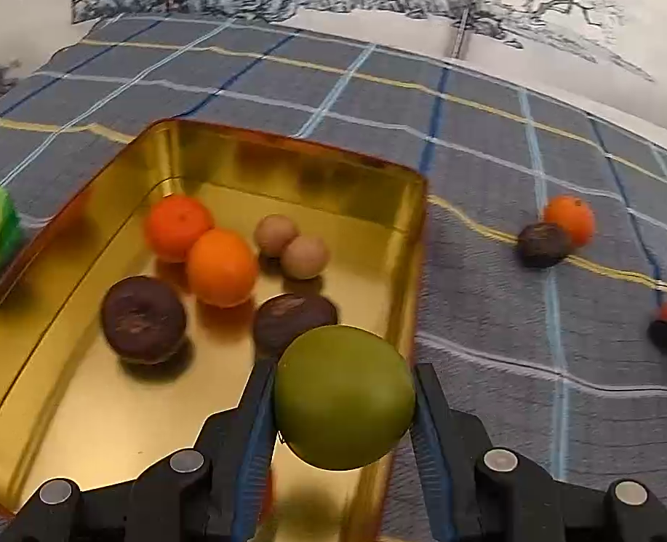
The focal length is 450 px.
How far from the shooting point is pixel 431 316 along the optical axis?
24.3 centimetres

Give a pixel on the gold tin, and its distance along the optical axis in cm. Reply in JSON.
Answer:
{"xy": [43, 393], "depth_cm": 17.9}

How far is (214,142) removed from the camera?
26.8 centimetres

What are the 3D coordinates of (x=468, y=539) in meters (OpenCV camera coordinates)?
(0.022, 0.045, 0.063)

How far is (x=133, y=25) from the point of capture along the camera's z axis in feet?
1.774

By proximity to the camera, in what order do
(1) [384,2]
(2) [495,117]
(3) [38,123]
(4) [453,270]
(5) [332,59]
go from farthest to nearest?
(1) [384,2]
(5) [332,59]
(2) [495,117]
(3) [38,123]
(4) [453,270]

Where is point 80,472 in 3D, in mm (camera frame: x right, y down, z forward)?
(-111, 88, 159)

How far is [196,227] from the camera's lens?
0.753ft

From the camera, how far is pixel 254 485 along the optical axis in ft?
0.270

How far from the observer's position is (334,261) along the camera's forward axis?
264 mm

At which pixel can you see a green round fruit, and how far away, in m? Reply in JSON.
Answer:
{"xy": [345, 397], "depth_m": 0.101}

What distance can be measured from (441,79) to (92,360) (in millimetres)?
476

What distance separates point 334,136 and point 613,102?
24.70 inches

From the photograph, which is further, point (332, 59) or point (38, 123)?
point (332, 59)

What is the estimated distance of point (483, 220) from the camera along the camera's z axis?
12.23 inches

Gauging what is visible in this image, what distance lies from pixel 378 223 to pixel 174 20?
1.675ft

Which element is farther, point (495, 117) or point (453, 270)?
point (495, 117)

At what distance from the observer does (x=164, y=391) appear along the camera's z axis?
194mm

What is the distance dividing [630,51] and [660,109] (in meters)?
0.138
